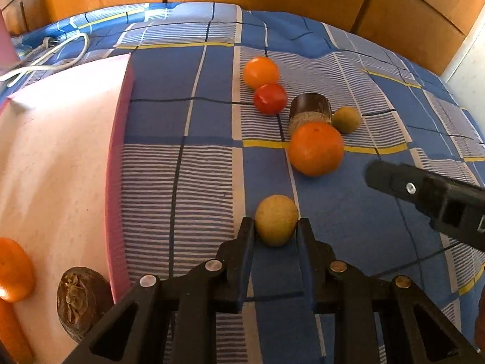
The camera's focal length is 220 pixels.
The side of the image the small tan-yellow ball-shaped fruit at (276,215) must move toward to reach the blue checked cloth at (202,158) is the left.
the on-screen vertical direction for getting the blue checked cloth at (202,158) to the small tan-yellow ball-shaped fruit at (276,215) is down
